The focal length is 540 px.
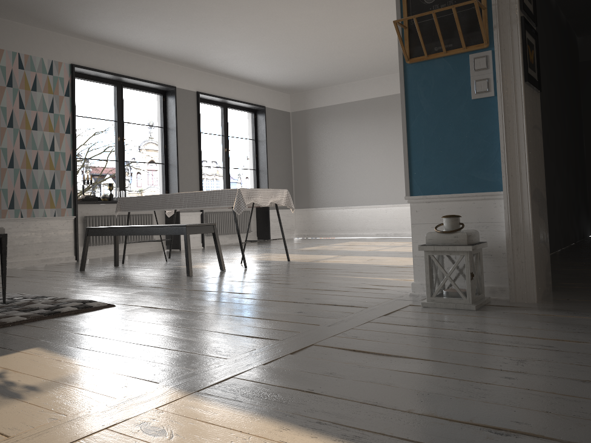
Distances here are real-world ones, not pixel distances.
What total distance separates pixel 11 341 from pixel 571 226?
6.24m

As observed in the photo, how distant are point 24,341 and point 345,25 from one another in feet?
19.3

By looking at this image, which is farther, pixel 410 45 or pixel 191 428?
pixel 410 45

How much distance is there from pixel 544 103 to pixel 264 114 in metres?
5.82

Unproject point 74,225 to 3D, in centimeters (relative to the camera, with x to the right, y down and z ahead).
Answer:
(-290, 5, 705)

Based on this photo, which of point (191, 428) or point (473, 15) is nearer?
point (191, 428)

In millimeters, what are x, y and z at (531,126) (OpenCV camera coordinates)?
(1300, -525, 2926)

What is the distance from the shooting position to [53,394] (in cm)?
167

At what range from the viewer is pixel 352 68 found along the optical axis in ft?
30.1

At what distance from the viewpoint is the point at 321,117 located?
1065 cm

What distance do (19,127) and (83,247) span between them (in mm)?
1968

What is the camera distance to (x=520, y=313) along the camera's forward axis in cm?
259

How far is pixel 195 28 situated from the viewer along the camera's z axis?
689cm

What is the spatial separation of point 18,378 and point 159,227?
10.5ft

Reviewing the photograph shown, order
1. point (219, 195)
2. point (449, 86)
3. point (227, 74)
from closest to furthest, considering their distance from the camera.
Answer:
point (449, 86) < point (219, 195) < point (227, 74)

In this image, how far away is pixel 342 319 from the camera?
8.62 ft

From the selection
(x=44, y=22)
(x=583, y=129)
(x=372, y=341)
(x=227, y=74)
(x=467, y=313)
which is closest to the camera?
(x=372, y=341)

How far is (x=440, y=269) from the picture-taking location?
9.27 feet

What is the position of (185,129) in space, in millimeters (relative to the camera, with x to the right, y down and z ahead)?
(-1798, -1510, 8680)

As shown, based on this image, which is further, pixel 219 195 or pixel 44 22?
pixel 44 22

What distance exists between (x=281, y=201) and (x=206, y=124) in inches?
1905

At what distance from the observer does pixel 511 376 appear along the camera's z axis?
1672 mm

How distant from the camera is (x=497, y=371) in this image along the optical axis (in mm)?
1728
